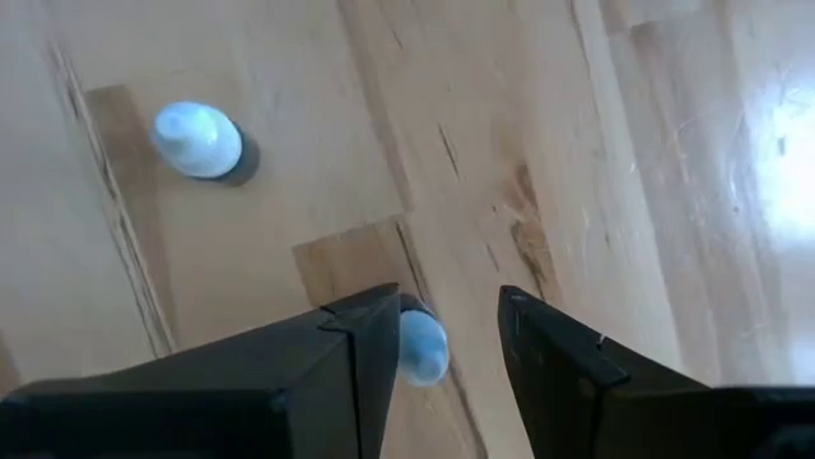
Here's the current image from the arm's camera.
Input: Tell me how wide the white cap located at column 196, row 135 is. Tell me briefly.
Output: Around 21 mm across.
